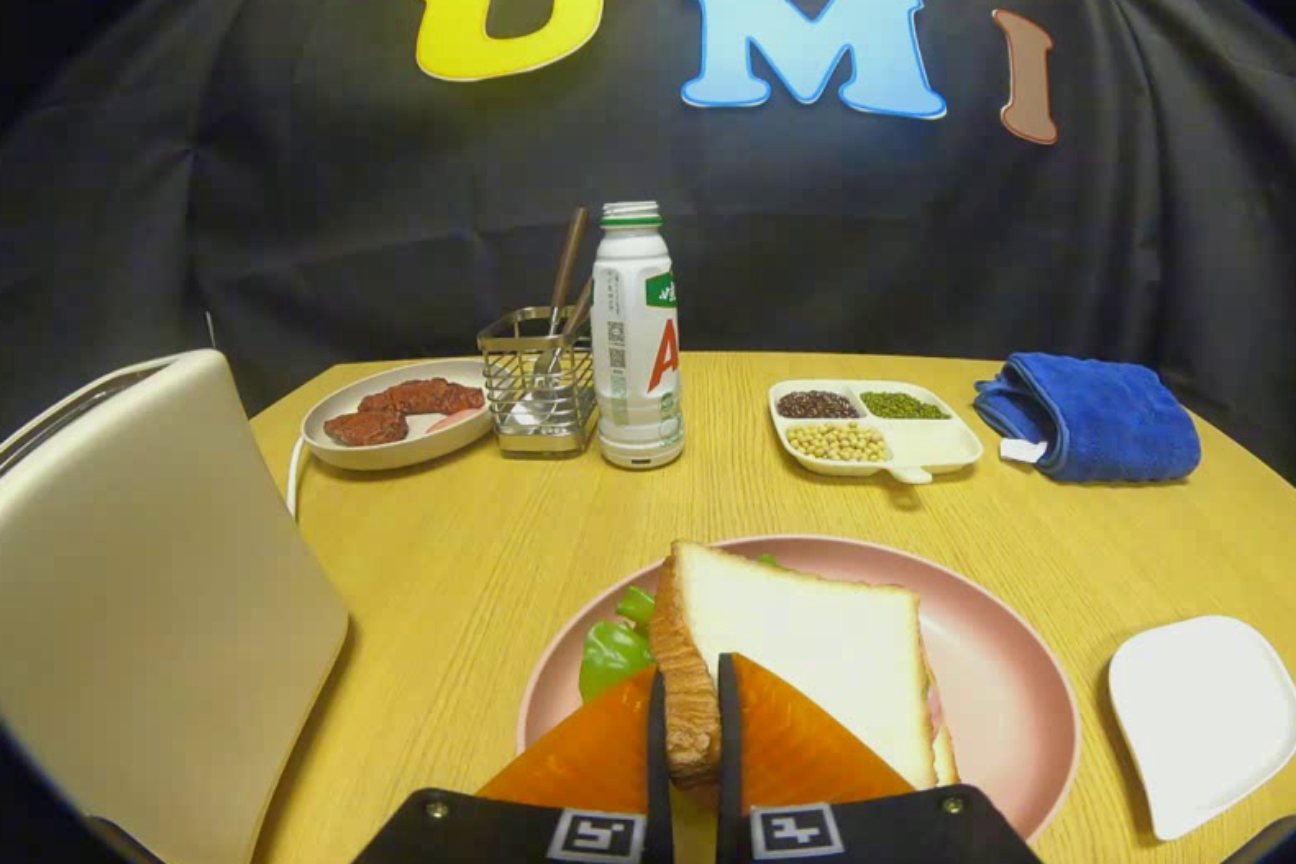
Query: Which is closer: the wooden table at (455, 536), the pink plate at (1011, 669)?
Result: pink plate
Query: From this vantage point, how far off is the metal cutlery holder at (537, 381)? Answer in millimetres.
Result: 385
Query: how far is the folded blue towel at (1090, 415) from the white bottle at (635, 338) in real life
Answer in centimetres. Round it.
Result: 36
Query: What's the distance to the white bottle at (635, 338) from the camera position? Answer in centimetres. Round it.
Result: 34
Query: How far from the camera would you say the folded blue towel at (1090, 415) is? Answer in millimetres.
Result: 344
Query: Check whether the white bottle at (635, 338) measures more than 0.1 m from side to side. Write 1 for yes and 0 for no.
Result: 0
